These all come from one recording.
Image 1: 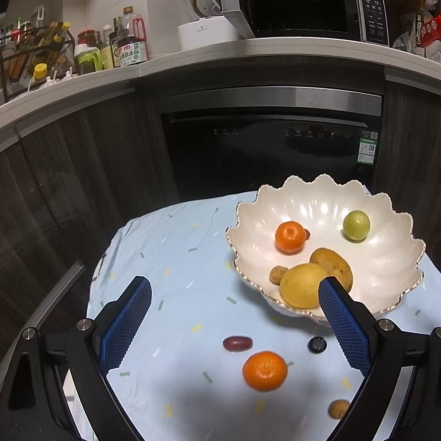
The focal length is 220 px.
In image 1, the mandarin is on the right.
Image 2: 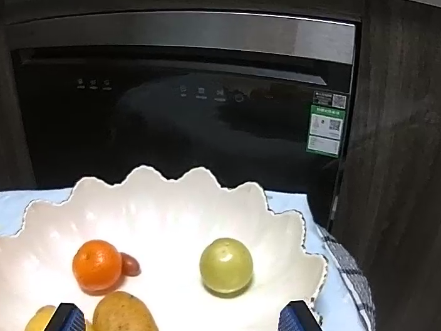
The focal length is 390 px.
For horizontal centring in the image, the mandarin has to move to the right.
